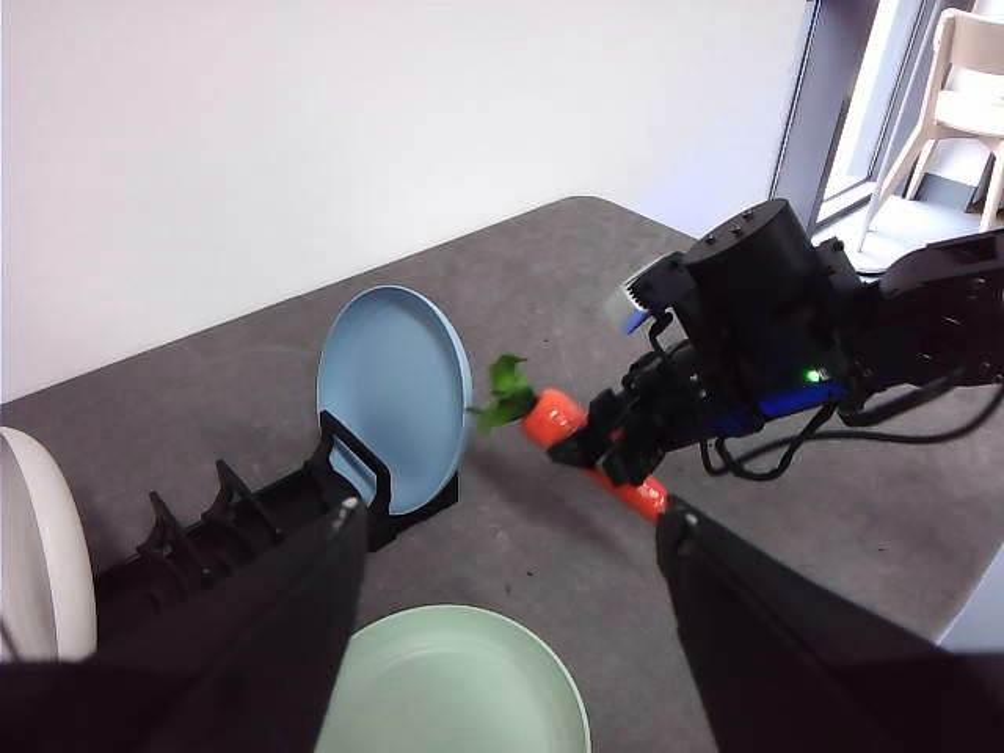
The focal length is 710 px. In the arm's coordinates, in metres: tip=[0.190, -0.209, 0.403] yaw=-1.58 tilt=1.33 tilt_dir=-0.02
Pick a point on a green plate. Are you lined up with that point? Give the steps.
Green plate: pixel (455, 687)
Where the gripper would land, going straight down: below the picture
Error right in the picture ≈ -0.029 m
Error up in the picture ≈ 0.208 m
Picture right, in the arm's axes = (cos(yaw), sin(yaw)) = (cos(-1.58), sin(-1.58)) = (-0.009, -1.000)
Picture up, in the arm's axes = (-sin(yaw), cos(yaw)) = (1.000, -0.009)
Move = error right * picture right + error up * picture up = -0.029 * (-0.009, -1.000) + 0.208 * (1.000, -0.009) = (0.208, 0.027) m
Goal = tip + move = (0.190, -0.209) + (0.208, 0.027) = (0.398, -0.182) m
Length of the move = sqrt(0.208^2 + 0.027^2) = 0.210 m
Lined up (within 0.02 m)? 0.210 >= 0.02, so no
